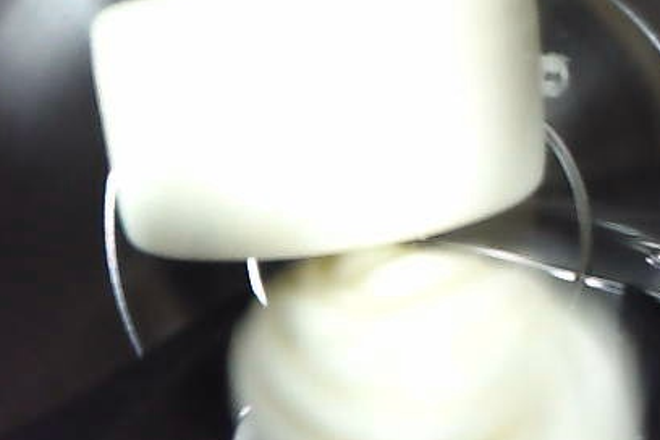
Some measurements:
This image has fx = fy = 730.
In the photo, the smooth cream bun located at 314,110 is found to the left of the gripper.
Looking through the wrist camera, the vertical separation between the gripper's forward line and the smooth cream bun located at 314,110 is 2 in up.
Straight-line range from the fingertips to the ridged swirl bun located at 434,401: 1 in.
